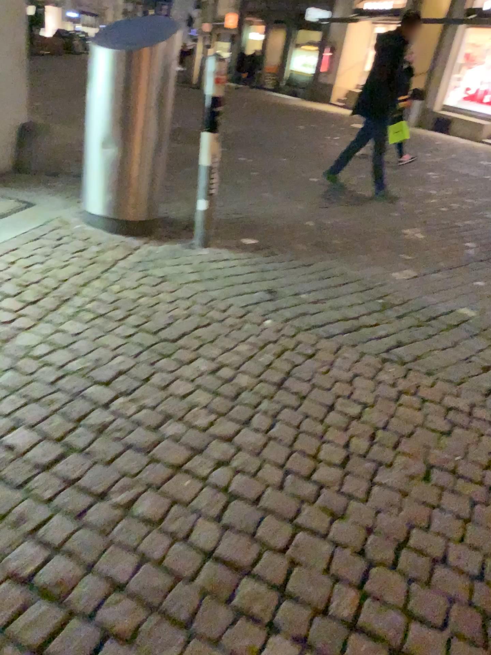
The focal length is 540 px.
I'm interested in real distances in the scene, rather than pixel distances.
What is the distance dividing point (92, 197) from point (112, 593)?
2577 mm

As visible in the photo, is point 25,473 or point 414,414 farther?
point 414,414

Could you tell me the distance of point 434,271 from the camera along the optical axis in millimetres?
3992

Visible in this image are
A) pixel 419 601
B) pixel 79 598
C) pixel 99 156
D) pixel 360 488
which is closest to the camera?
pixel 79 598

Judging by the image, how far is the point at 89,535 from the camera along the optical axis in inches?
58.3

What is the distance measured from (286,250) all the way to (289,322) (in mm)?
1195

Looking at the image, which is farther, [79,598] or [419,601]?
[419,601]

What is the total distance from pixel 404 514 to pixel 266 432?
1.79ft

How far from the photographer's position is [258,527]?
1.60 meters

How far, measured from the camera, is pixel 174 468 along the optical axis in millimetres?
1757

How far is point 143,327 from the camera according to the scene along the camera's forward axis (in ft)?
8.30

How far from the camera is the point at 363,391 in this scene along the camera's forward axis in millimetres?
2359

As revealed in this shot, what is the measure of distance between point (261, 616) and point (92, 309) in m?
1.67

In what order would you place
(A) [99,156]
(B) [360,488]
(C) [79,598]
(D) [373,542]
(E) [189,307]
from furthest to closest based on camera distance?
(A) [99,156] > (E) [189,307] > (B) [360,488] > (D) [373,542] > (C) [79,598]

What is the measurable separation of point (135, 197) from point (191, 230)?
0.47 metres

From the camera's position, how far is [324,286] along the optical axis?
3393 mm

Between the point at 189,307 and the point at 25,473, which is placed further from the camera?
the point at 189,307

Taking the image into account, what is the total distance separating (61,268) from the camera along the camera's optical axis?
294cm

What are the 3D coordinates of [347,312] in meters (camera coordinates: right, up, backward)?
(0.58, 0.05, -3.09)

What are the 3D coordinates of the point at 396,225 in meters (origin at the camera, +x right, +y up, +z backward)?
(1.39, 0.87, -4.97)

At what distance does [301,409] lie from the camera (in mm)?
2172

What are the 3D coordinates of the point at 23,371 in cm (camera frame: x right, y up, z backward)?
(-85, -19, -209)

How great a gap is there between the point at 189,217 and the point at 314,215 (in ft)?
4.27
